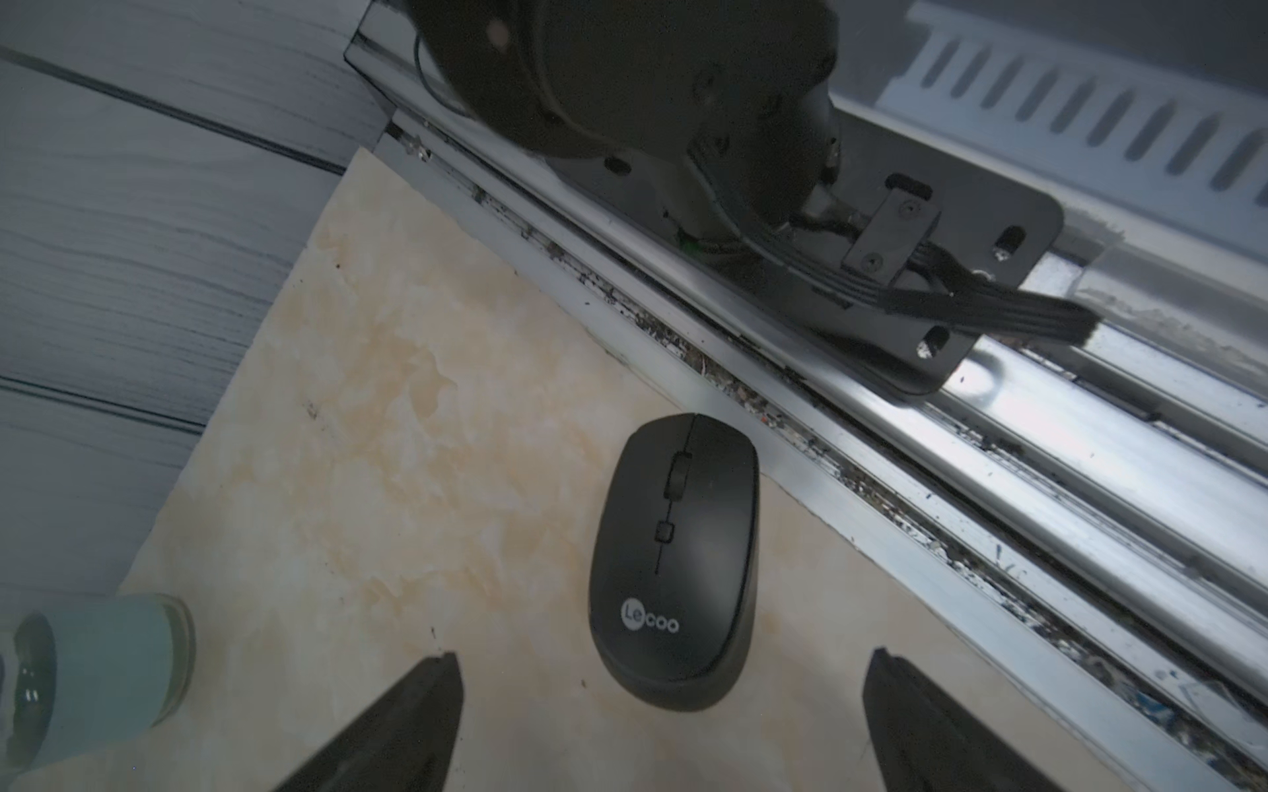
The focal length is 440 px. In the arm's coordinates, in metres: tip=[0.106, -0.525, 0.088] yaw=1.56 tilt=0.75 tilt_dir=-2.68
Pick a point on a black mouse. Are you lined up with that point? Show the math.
Black mouse: pixel (677, 561)
Where the gripper would land, going straight down: (704, 618)
Gap right in the image ~ -0.009 m
Gap up in the image ~ 0.015 m
Image right, in the arm's axes = (cos(yaw), sin(yaw)) = (cos(1.56), sin(1.56)) = (0.011, 1.000)
Image up, in the arm's axes = (-sin(yaw), cos(yaw)) = (-1.000, 0.011)
Move = gap right * image right + gap up * image up = -0.009 * (0.011, 1.000) + 0.015 * (-1.000, 0.011) = (-0.015, -0.009) m
Target = tip + move = (0.106, -0.525) + (-0.015, -0.009) = (0.091, -0.534) m
Length of the move = sqrt((-0.015)**2 + (-0.009)**2) = 0.017 m
Lined up (within 0.02 m)? 0.017 < 0.02, so yes
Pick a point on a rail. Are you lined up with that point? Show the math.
Rail: pixel (892, 438)
Where the gripper would land, going straight down: (704, 618)
Gap right in the image ~ 0.058 m
Gap up in the image ~ 0.053 m
Image right, in the arm's axes = (cos(yaw), sin(yaw)) = (cos(1.56), sin(1.56)) = (0.011, 1.000)
Image up, in the arm's axes = (-sin(yaw), cos(yaw)) = (-1.000, 0.011)
Move = gap right * image right + gap up * image up = 0.058 * (0.011, 1.000) + 0.053 * (-1.000, 0.011) = (-0.052, 0.059) m
Target = tip + move = (0.106, -0.525) + (-0.052, 0.059) = (0.054, -0.466) m
Length of the move = sqrt((-0.052)**2 + 0.059**2) = 0.079 m
Lined up (within 0.02 m)? 0.079 >= 0.02, so no
